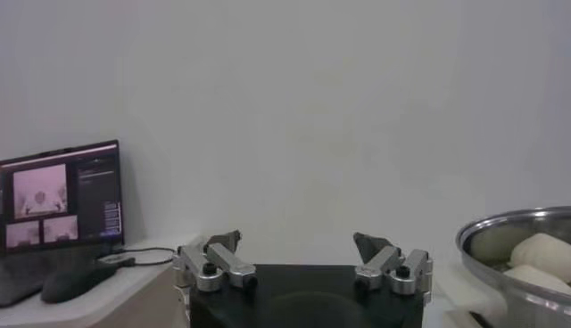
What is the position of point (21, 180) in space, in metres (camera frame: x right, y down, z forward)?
(-0.674, 0.039, 0.739)

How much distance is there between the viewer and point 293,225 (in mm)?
667

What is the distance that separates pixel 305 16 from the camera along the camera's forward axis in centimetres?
63.4

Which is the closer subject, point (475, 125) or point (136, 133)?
point (475, 125)

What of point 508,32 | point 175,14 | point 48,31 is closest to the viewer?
point 508,32

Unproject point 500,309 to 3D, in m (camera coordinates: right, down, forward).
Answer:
(0.207, 0.140, 0.282)

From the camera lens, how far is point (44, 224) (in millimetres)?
713

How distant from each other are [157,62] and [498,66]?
742 mm

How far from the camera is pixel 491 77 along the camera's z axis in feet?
1.911

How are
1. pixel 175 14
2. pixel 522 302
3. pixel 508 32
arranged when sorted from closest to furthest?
pixel 522 302 < pixel 508 32 < pixel 175 14

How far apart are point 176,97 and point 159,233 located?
0.333 metres

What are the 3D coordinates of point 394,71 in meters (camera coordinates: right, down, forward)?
(0.226, -0.196, 0.612)

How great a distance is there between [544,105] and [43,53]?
1159 mm

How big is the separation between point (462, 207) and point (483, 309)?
1.205 ft

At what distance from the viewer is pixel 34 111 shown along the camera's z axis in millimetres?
763

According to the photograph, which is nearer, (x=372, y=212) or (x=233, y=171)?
(x=372, y=212)

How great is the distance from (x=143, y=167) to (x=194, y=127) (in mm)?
168

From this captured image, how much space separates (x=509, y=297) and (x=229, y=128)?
569 millimetres

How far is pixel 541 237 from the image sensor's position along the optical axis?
15.60 inches

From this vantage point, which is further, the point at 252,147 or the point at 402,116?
the point at 252,147

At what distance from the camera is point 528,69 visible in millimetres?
570

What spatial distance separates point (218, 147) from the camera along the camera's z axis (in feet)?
2.247

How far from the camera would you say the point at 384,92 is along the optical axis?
2.030 ft
